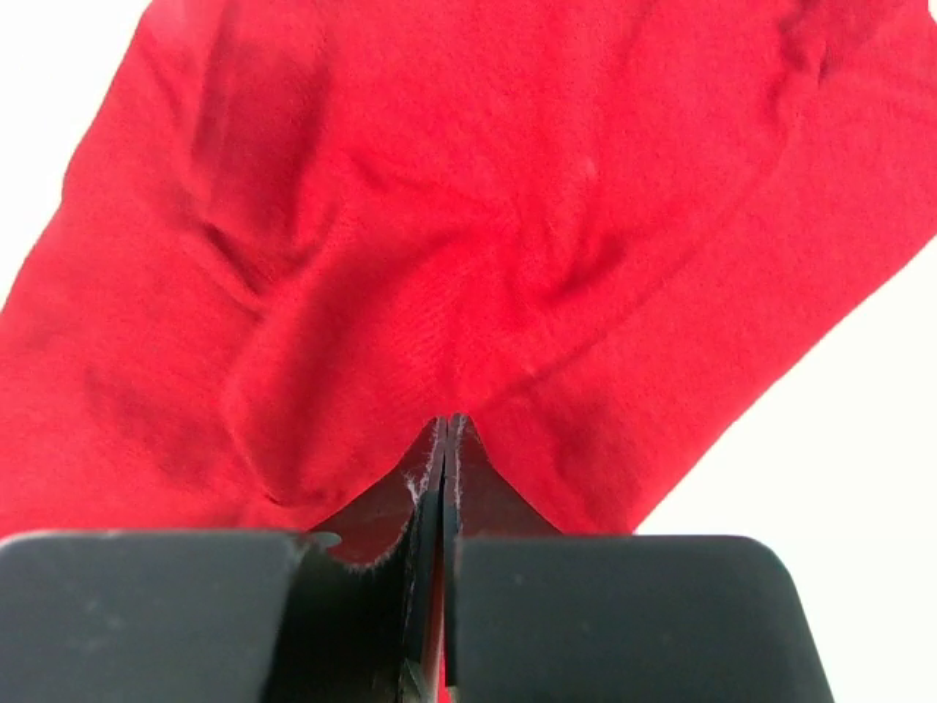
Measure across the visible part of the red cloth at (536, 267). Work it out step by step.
Physical size ≈ 28.0 cm
Edges: (24, 267), (899, 267)
Size in pixels = 899 - 24 = 875 px
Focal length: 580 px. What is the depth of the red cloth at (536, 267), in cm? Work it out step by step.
Depth = focal length × physical size / size in pixels = 580 × 28.0 / 875 = 18.6 cm
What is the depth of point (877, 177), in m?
0.18
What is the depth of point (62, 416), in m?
0.18
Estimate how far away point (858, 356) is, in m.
0.20
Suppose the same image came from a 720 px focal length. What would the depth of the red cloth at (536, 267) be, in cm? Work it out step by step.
Depth = focal length × physical size / size in pixels = 720 × 28.0 / 875 = 23.0 cm
